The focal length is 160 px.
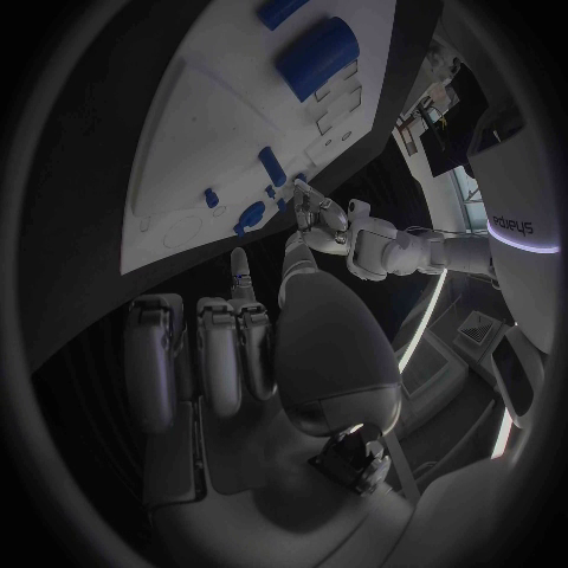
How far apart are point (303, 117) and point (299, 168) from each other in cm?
12.5

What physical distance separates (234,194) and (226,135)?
3.80 inches

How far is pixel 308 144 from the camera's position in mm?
221

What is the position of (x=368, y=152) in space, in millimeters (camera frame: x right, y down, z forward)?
(322, -384, 453)

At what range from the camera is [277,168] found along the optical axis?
0.511ft

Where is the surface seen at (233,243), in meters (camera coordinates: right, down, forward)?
(-0.134, -0.093, 0.443)

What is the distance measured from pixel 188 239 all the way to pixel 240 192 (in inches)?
4.30

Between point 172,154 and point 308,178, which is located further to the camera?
point 308,178

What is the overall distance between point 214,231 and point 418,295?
171.3 centimetres

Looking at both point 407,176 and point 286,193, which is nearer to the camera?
point 286,193

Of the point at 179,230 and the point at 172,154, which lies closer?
the point at 172,154

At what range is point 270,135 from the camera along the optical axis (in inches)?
5.51

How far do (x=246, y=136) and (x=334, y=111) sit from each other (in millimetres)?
116

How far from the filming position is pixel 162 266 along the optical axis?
24.6 cm

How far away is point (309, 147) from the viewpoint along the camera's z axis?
0.224m

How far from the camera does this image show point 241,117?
0.329 ft

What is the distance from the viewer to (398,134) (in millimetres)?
1925

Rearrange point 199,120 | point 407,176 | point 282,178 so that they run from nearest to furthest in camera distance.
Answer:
point 199,120 < point 282,178 < point 407,176

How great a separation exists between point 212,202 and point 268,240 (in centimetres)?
73.5

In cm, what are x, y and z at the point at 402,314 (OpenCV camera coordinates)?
(110.1, 22.1, 117.3)

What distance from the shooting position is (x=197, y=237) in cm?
25.0

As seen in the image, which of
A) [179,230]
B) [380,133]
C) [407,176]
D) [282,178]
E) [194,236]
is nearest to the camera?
[282,178]

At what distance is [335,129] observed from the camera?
0.204 m
